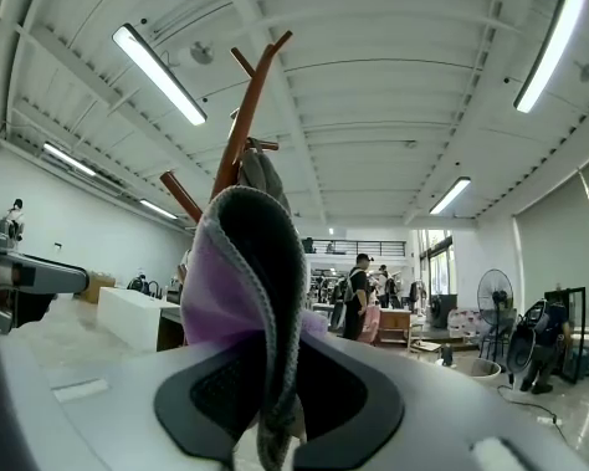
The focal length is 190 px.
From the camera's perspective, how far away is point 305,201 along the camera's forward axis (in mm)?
3779

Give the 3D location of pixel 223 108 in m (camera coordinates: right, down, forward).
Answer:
(-0.776, -1.416, 1.777)

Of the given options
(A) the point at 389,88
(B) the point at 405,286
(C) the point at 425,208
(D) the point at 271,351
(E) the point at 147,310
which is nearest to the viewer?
(D) the point at 271,351

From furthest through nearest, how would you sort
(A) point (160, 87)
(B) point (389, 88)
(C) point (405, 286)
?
(C) point (405, 286) → (B) point (389, 88) → (A) point (160, 87)

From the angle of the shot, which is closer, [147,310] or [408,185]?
[147,310]

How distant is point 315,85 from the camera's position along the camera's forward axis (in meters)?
1.49

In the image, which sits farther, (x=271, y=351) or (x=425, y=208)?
(x=425, y=208)

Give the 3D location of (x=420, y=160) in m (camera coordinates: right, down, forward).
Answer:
(1.733, -1.025, 2.231)

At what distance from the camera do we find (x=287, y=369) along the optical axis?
7.7cm

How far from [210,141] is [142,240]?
3.34 m

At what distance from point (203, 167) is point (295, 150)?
1614mm

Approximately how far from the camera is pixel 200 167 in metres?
2.87

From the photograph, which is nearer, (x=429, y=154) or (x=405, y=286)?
(x=429, y=154)

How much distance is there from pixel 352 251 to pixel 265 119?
3.15m

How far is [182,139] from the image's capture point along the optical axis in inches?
87.96

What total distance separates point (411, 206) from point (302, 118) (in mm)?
2706

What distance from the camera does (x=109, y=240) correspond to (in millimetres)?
3222

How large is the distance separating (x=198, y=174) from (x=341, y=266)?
3390mm

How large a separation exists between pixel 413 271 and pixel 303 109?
3.97 meters

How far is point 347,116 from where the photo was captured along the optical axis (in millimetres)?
1789

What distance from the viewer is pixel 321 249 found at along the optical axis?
4.26 meters

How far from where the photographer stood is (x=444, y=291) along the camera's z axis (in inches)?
150.90

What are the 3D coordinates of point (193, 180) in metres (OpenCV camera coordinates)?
(-1.943, -1.069, 3.267)
